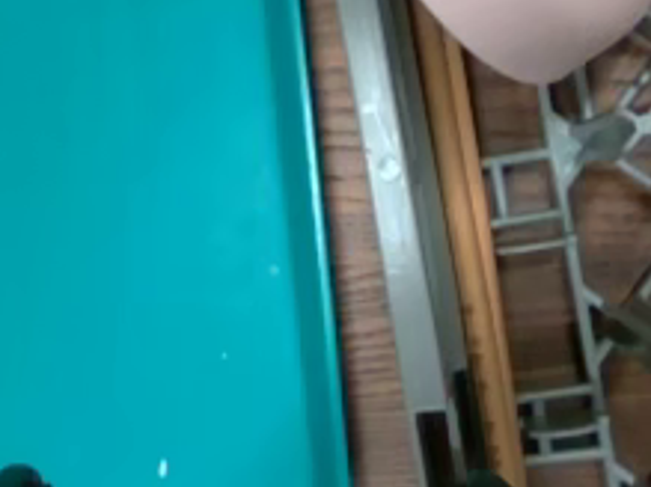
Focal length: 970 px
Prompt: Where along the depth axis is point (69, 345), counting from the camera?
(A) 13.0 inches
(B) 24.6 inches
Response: A

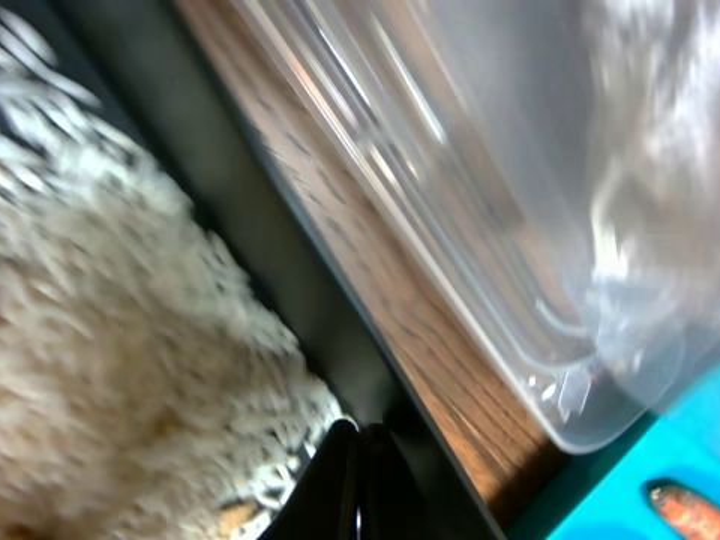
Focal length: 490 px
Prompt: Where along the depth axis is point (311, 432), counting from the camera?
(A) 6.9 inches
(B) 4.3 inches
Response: B

